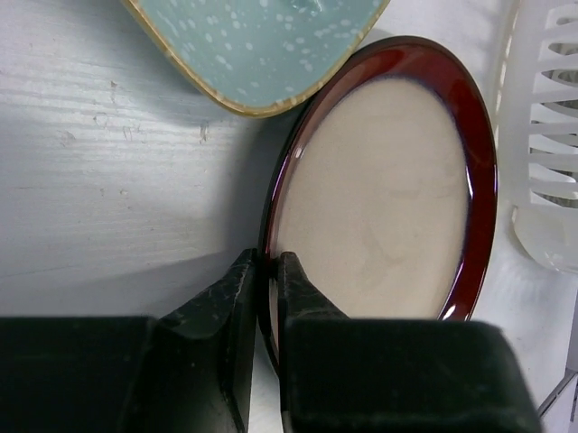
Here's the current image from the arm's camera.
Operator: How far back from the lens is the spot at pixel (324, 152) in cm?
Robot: about 16.6 cm
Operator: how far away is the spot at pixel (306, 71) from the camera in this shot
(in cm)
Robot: about 13.0 cm
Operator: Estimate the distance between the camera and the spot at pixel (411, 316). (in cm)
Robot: about 23.6 cm
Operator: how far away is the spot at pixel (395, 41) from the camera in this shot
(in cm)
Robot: about 16.2 cm
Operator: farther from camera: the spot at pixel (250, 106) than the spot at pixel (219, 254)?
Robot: no
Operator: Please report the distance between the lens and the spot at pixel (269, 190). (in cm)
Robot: about 13.5 cm
